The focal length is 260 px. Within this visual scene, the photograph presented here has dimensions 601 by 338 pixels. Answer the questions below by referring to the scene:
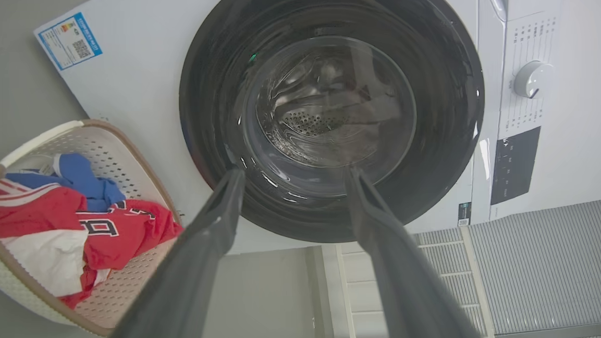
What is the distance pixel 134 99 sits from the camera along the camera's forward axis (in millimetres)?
471

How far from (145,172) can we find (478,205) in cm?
67.1

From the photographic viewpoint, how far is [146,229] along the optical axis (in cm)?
47.9

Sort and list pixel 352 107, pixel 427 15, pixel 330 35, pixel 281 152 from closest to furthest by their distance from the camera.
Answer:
pixel 427 15 < pixel 330 35 < pixel 352 107 < pixel 281 152

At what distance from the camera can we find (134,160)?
0.468 m

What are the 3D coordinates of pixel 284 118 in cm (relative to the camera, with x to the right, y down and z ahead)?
(-3.3, -10.2, 51.1)

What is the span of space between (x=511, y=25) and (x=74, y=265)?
74.3cm

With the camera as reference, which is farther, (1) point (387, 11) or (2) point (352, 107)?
(2) point (352, 107)

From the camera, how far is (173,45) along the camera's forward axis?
40.9cm

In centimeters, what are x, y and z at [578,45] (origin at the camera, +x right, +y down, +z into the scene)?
(44.0, -19.5, 36.1)

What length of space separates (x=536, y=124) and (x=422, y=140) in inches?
8.54

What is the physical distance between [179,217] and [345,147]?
1.234 feet

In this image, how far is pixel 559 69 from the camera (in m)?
0.380

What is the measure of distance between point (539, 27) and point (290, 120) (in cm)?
42.7

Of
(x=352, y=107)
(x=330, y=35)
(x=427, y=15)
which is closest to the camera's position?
(x=427, y=15)

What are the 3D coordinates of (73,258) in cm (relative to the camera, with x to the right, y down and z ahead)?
(-34.0, 13.4, 37.8)

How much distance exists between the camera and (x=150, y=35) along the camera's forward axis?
40.5cm

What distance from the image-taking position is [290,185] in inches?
21.19

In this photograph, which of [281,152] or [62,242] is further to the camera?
[281,152]

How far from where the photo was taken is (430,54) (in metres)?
0.350

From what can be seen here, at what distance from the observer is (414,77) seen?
385 mm

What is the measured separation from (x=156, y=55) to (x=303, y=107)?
270 mm
